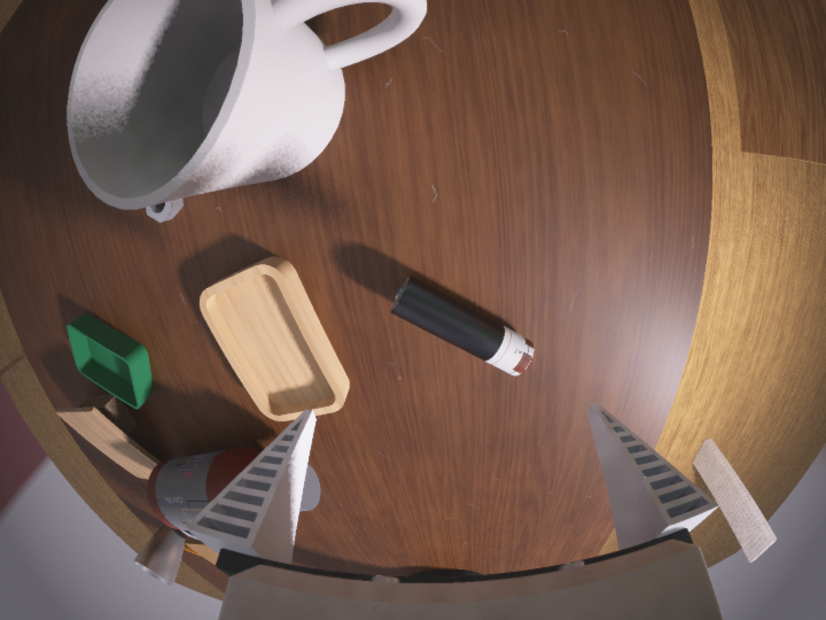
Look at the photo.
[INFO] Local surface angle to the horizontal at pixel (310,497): 90 deg
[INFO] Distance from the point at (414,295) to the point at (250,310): 8.5cm
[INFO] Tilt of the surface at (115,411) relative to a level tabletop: 89 deg
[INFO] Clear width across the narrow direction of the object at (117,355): 4.3cm
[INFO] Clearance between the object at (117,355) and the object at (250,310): 8.1cm
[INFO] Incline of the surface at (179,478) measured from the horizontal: 70 deg
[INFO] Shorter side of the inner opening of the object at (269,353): 4.6cm
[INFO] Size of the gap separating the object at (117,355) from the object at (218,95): 13.8cm
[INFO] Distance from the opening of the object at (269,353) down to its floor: 0.8cm
